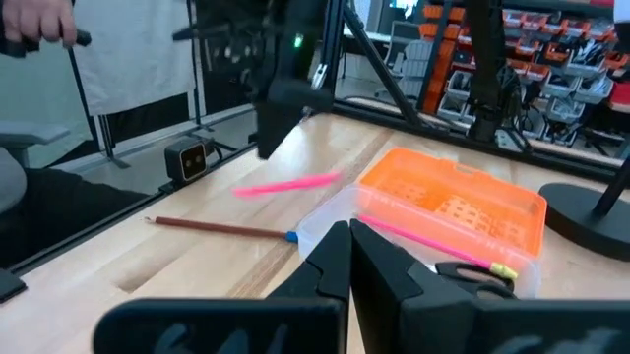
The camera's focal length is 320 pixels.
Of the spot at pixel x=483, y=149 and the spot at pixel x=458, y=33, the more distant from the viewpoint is the spot at pixel x=458, y=33.
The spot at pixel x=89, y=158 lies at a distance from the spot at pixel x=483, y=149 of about 7.1 ft.
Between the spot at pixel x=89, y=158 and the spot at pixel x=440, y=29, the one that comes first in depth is the spot at pixel x=89, y=158.
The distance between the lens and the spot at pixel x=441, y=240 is 1.2 ft.
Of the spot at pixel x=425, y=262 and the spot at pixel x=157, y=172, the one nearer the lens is the spot at pixel x=425, y=262.
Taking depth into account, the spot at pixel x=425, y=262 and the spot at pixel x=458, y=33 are 7.6 ft apart.
